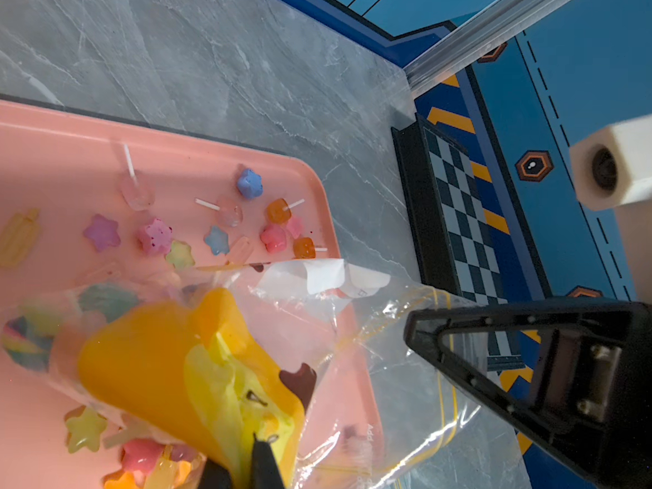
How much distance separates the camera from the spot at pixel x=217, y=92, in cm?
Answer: 32.3
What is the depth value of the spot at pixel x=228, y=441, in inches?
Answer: 3.2
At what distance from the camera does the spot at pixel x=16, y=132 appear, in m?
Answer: 0.182
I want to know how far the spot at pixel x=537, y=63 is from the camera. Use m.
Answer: 0.643
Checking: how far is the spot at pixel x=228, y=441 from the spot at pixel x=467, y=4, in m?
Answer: 0.696
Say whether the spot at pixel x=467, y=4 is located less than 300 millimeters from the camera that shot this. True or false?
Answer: false
